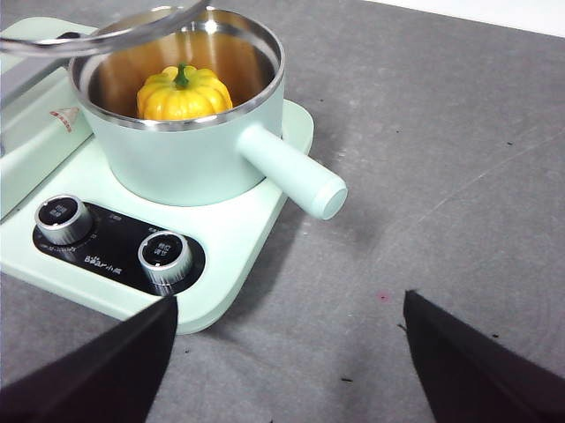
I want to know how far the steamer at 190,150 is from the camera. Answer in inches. Approx. 10.8 inches
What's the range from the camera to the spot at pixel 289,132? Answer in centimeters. Approx. 38.4 centimeters
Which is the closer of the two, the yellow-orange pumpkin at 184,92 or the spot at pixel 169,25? The spot at pixel 169,25
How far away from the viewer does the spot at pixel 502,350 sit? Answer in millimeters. Approx. 86 millimeters
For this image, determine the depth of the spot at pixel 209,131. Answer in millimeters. Approx. 267 millimeters
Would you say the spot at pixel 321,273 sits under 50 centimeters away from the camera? Yes
